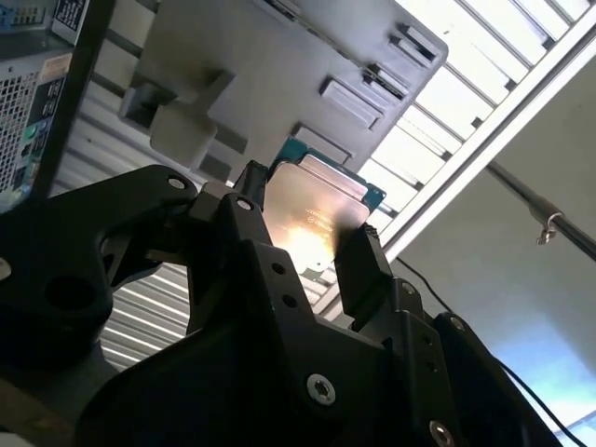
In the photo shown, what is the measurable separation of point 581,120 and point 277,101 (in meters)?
1.291

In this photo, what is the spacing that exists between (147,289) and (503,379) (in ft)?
1.400

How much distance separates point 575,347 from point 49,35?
90.65 inches

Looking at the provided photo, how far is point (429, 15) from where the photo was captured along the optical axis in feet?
0.987

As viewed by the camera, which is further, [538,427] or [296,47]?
[296,47]

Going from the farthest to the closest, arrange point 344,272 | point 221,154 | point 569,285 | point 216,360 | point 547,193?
1. point 569,285
2. point 547,193
3. point 221,154
4. point 344,272
5. point 216,360

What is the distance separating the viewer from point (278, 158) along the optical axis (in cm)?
13.4

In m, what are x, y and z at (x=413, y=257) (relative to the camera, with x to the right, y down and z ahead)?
(0.468, 0.140, 1.479)

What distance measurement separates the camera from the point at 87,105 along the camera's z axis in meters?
0.331

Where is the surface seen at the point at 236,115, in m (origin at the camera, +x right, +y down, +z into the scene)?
(-0.055, -0.097, 0.333)

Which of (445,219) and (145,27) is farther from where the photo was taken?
(445,219)

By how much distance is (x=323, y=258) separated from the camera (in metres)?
0.156

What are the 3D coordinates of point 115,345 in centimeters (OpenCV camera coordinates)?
(-24.9, 16.9, 50.1)

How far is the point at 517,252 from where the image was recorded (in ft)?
4.817

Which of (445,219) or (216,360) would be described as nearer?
(216,360)

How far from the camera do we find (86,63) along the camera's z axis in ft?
0.984

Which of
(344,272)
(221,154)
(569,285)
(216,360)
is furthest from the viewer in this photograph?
(569,285)

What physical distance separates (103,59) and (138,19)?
47 millimetres

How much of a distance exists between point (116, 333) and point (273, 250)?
1.587 feet

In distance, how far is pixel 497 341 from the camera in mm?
1749

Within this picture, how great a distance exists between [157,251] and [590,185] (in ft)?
5.371

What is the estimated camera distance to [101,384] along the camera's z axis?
0.060 meters

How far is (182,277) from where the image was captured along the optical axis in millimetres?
441
